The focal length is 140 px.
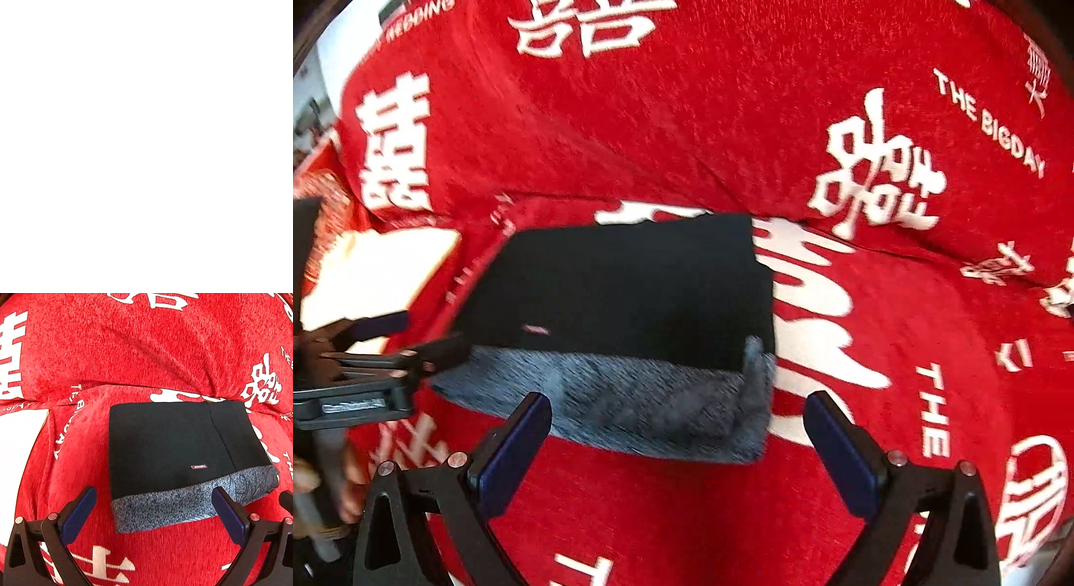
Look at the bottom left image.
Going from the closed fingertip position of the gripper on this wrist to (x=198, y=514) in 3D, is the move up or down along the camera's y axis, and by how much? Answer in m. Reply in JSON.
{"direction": "down", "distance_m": 0.037}

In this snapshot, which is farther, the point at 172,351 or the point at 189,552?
the point at 172,351

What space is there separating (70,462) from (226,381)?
41.6cm

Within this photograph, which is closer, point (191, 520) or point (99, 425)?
point (191, 520)

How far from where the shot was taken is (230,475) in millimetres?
149

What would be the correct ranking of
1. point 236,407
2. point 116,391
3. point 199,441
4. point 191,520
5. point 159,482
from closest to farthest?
1. point 191,520
2. point 159,482
3. point 199,441
4. point 236,407
5. point 116,391

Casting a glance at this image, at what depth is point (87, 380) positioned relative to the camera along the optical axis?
302 millimetres

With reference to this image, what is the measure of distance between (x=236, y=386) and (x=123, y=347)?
1.047ft

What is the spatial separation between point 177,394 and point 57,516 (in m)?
0.360

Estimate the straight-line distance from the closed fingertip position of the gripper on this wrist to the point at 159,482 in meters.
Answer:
0.022

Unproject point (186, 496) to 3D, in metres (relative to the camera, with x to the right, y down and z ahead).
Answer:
(0.041, 0.058, 0.130)

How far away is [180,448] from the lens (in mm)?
182

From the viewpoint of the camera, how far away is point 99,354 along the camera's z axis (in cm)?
26.4

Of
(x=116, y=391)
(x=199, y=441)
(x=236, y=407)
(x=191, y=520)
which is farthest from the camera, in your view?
(x=116, y=391)

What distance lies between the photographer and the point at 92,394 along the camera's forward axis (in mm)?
328

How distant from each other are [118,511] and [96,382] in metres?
0.302

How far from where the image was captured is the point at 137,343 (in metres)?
0.240

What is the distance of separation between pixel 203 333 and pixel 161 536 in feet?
1.322

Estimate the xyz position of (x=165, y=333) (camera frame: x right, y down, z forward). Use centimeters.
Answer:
(3.7, -23.2, 23.5)

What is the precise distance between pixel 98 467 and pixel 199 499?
0.546 feet

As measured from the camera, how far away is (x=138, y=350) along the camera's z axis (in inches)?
10.19

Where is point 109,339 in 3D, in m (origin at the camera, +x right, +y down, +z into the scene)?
(-0.083, -0.220, 0.241)

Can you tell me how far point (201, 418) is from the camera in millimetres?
219

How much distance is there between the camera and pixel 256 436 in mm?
203

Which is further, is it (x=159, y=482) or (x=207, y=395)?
(x=207, y=395)

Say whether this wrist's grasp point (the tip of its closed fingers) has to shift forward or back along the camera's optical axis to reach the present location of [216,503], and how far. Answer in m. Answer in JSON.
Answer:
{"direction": "back", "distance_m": 0.037}

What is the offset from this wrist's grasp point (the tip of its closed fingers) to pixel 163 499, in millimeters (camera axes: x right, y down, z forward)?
(11, 18, 1)
